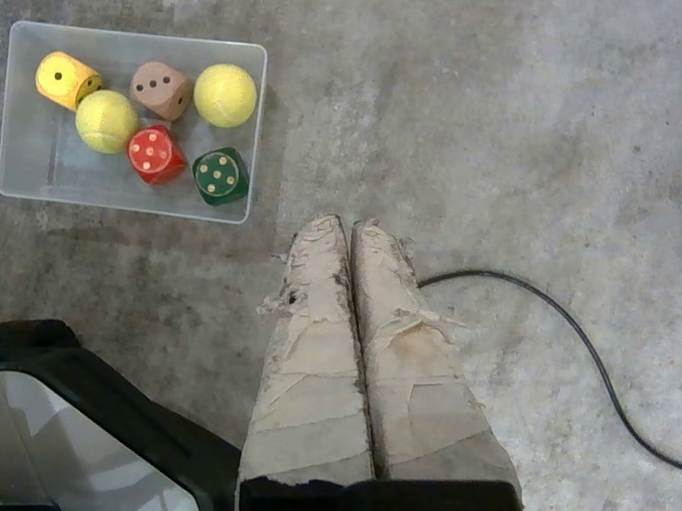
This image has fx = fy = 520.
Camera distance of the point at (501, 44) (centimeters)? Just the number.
58.9
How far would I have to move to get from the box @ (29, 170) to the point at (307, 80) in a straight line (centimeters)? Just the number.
34.3
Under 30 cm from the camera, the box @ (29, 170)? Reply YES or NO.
NO
